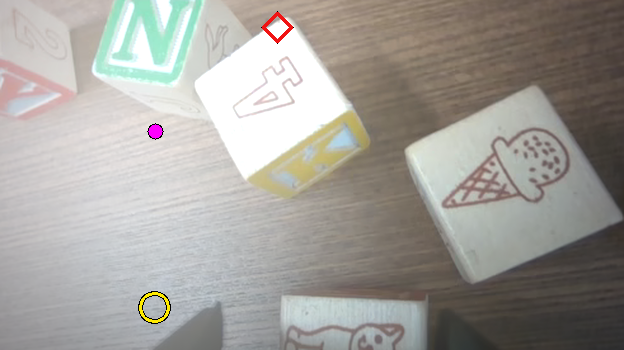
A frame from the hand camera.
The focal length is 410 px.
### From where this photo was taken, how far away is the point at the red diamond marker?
The distance from the camera to the point at the red diamond marker is 10.1 centimeters.

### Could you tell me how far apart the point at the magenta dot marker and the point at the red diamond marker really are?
In the real scene, the point at the magenta dot marker and the point at the red diamond marker are separated by 6.6 centimeters, point to point.

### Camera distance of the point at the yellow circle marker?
In this image, the depth of the point at the yellow circle marker is roughly 13.0 centimeters.

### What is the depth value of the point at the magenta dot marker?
The distance from the camera to the point at the magenta dot marker is 14.4 centimeters.

